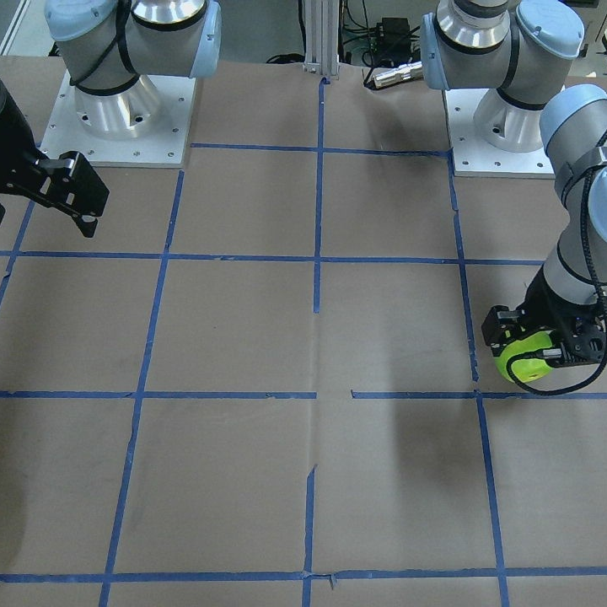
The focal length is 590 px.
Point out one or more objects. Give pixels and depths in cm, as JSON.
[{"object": "silver metal cylinder", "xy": [396, 74], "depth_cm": 117.7}, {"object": "aluminium frame post", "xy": [320, 24], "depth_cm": 109.9}]
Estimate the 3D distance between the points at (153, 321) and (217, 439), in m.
0.220
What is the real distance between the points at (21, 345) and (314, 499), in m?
0.494
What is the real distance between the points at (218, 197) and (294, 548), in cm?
59.7
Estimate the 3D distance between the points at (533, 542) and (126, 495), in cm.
53.7
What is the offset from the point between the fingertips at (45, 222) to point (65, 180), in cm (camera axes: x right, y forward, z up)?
6.7, -9.2, 2.1
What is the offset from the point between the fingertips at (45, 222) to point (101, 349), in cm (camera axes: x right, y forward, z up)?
-7.4, 29.2, -14.5
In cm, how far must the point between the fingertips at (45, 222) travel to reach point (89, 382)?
33.7
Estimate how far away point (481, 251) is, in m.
0.993
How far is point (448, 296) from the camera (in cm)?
94.8
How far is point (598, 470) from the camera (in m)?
0.820
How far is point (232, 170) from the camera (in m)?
1.054
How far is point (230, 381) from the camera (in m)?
0.861
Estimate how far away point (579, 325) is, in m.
0.630
